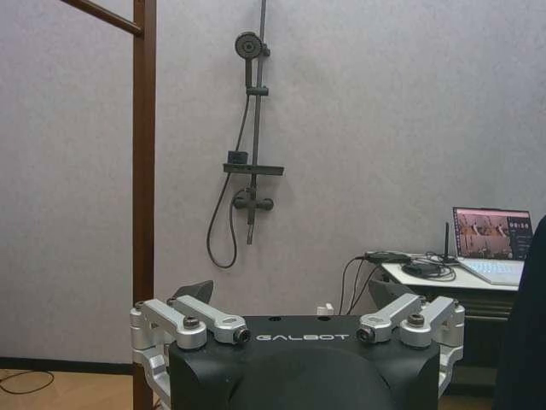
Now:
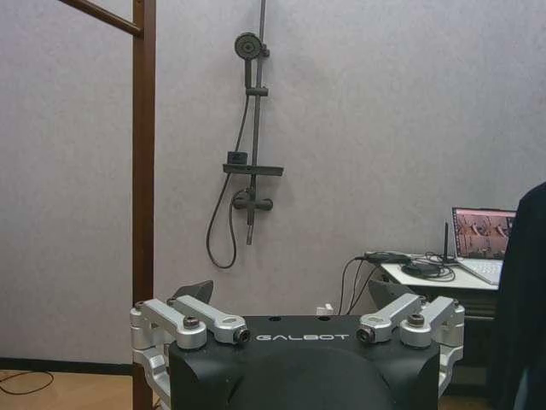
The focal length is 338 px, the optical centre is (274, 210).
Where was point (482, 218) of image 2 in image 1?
[483, 217]
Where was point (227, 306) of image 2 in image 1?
[227, 306]
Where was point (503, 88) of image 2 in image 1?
[504, 88]
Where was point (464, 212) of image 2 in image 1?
[465, 211]
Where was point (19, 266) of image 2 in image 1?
[19, 266]
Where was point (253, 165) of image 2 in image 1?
[254, 164]
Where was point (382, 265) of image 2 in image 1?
[382, 264]
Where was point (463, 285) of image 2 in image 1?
[464, 285]
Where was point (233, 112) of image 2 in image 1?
[233, 112]
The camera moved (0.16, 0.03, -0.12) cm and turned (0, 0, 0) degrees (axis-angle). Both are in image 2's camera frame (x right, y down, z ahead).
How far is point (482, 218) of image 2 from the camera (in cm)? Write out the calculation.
Match in image 1: (483, 217)
Lens distortion: small
Without the rotation = (483, 217) rotated by (0, 0, 0) degrees = (483, 217)
Parallax in x = 483 − 482 = 1 px, too small to triangulate
Depth ≈ 148.4 cm
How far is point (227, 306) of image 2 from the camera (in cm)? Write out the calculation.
Match in image 1: (227, 306)
Lens distortion: small
Without the rotation = (227, 306) rotated by (0, 0, 0) degrees = (227, 306)
Parallax in x = 227 − 227 = 0 px, too small to triangulate
Depth ≈ 171.7 cm
